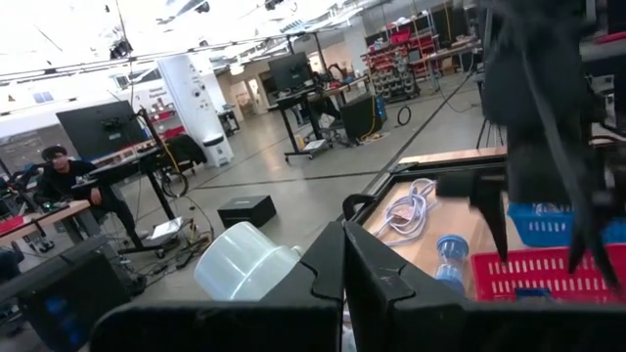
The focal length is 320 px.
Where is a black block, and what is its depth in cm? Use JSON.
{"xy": [250, 209], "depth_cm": 305.3}
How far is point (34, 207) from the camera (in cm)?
239.6
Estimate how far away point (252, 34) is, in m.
5.32
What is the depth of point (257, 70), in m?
5.77
